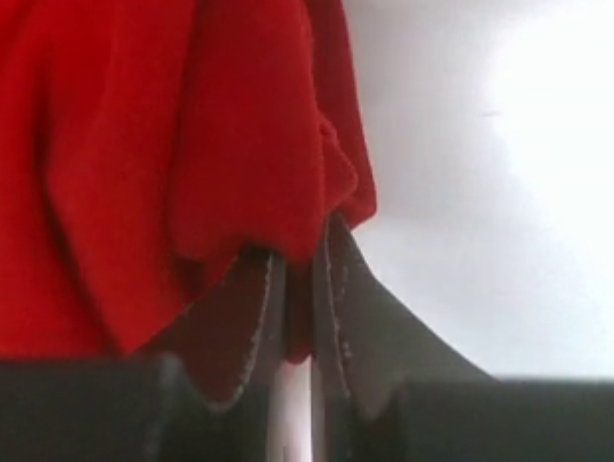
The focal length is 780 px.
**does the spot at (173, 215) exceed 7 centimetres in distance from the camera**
Yep.

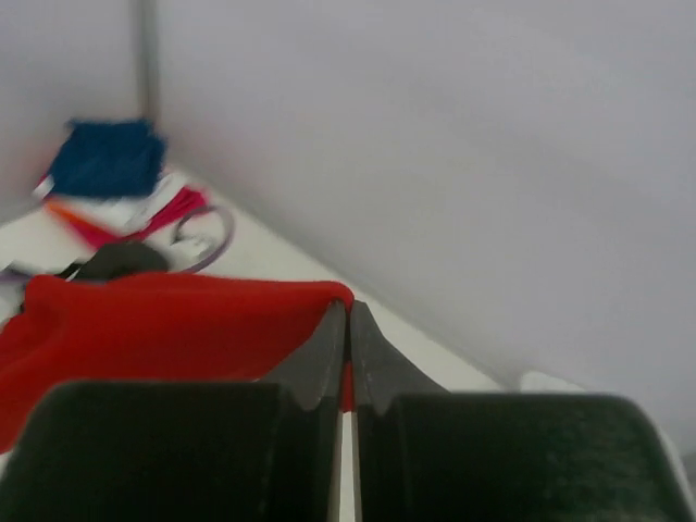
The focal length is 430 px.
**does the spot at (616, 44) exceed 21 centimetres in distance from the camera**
Yep.

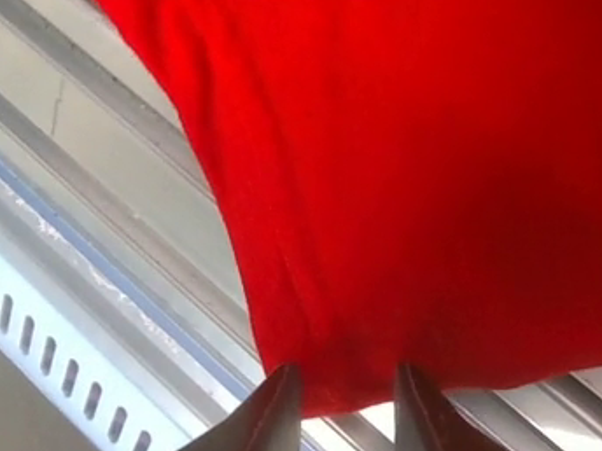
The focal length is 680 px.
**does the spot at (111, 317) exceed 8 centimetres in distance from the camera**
Yep.

